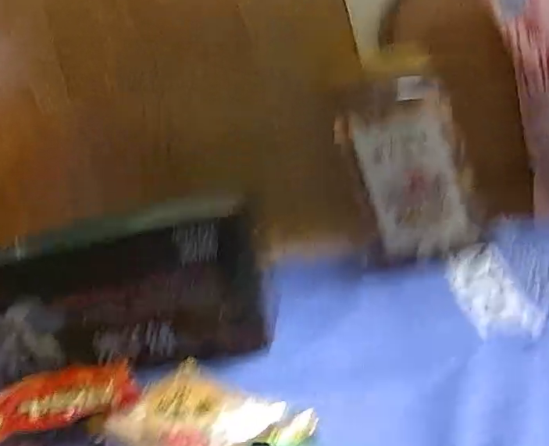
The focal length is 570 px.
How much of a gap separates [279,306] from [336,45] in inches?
9.15

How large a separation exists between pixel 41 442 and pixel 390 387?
6.73 inches

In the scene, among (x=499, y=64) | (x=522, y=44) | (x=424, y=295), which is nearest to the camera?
(x=424, y=295)

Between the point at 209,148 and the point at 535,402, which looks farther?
the point at 209,148

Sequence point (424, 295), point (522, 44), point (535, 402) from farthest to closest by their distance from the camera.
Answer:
point (522, 44), point (424, 295), point (535, 402)

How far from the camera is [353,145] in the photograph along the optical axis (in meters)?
0.41

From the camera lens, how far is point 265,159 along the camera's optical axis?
1.689 ft

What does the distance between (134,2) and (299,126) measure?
0.597 feet

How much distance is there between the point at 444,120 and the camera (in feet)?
1.30

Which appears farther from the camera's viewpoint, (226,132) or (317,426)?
(226,132)

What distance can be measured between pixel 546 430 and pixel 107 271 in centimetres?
23.7

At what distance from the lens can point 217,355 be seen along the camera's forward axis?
12.54 inches

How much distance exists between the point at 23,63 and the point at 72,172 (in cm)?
11.9

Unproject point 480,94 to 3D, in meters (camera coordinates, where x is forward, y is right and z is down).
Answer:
(0.468, 0.177, -0.113)

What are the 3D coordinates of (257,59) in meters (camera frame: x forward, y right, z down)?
(0.490, -0.011, -0.141)

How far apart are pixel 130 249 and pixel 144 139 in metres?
0.23

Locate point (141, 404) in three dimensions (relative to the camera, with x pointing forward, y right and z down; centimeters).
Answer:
(24.5, -5.8, 8.0)

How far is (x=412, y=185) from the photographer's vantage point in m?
0.40

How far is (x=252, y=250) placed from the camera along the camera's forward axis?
322 millimetres

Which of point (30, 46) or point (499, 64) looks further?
point (30, 46)

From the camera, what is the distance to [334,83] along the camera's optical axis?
1.406 feet

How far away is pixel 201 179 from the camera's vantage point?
524 mm

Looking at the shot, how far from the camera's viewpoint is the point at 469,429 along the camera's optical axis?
7.68 inches
